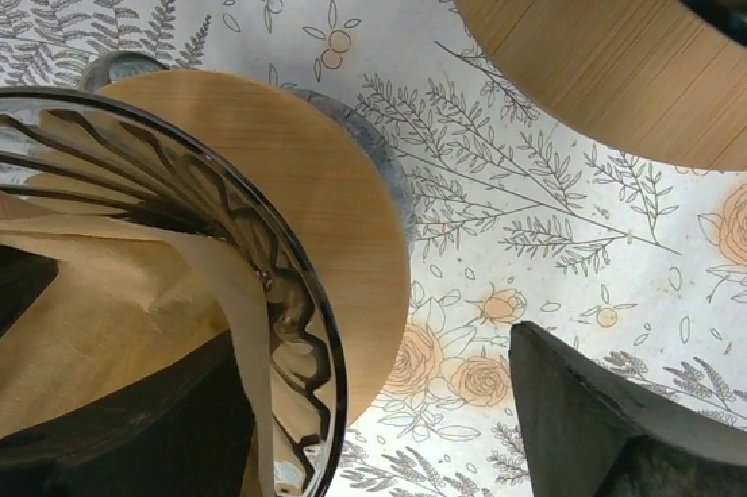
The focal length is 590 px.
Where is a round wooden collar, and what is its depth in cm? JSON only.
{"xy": [262, 127], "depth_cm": 15.3}
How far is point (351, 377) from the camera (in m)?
0.166
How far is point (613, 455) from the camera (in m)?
0.080
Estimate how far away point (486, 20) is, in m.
0.106
